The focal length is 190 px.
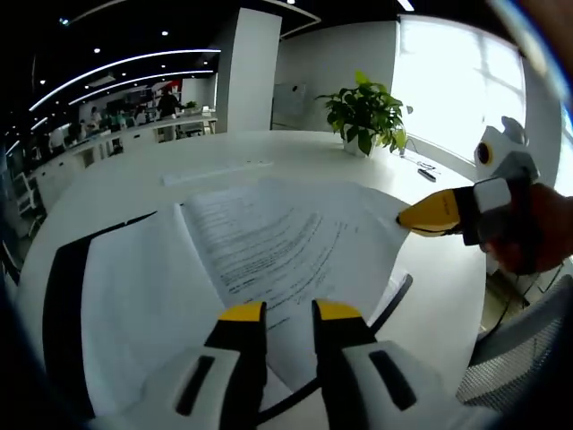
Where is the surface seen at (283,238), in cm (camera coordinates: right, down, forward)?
(-0.7, 2.9, 23.4)

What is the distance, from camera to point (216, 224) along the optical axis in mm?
239

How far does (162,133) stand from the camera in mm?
3317

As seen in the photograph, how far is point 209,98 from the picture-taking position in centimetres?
516.2

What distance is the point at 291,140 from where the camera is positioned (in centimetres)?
85.1

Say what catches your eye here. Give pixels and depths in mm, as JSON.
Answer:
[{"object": "potted plant", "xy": [366, 111], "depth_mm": 597}, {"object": "lifted page", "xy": [286, 243], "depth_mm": 227}]

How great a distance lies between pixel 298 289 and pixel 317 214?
0.141 metres

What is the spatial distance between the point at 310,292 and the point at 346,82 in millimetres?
2901

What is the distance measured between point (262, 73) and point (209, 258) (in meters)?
3.026

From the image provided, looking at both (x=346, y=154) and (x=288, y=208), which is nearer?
(x=288, y=208)

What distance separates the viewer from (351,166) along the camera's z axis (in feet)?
1.901

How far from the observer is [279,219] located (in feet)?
0.883

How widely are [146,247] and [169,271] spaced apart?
6.3 cm

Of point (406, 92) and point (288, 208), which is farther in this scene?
point (406, 92)

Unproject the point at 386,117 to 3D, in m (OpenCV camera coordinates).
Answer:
(0.361, -0.361, 0.565)

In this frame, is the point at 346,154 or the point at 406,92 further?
the point at 406,92

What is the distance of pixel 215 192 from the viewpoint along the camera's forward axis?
316mm

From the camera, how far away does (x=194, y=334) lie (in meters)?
0.119
